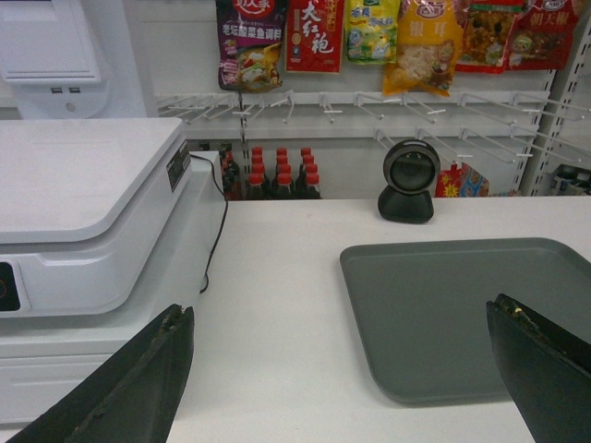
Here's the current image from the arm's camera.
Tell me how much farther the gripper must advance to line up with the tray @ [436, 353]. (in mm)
194

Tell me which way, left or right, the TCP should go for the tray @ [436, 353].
right

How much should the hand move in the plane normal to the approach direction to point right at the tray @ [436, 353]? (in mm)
right 131, down 242

